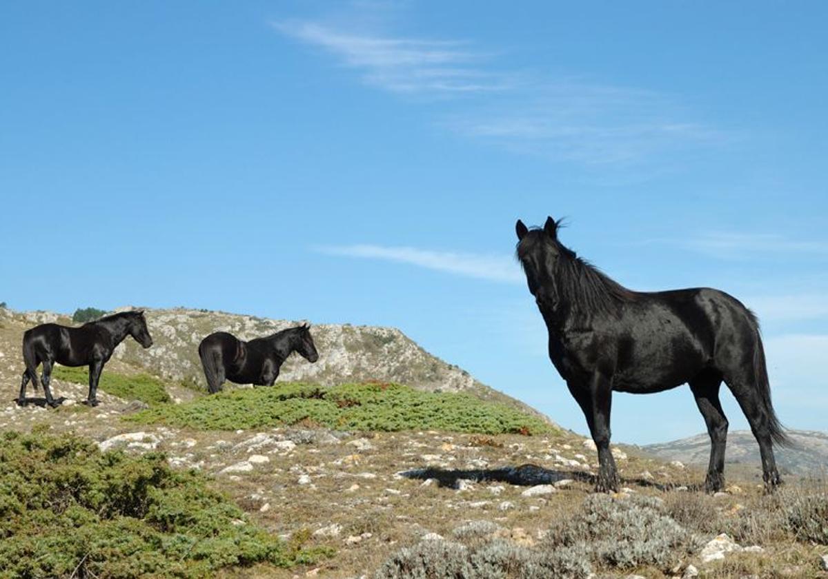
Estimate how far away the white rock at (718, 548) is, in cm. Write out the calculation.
Edges: (699, 557), (734, 541)
Real size ≈ 31.2 cm
Size in pixels = sqrt((734 - 699)^2 + (557 - 541)^2) = 38 px
Focal length ≈ 870 px
Depth = focal length * real size / size in pixels = 870 * 31.2 / 38 = 714.3 cm
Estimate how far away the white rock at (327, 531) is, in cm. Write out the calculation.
Edges: (313, 531), (340, 531)
Real size ≈ 31.0 cm
Size in pixels = 340 - 313 = 27 px
Depth = focal length * real size / size in pixels = 870 * 31.0 / 27 = 998.9 cm
